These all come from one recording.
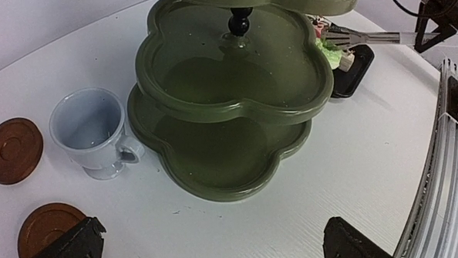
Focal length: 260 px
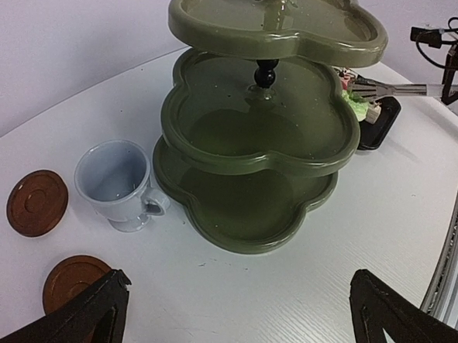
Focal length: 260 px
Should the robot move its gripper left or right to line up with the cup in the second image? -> left
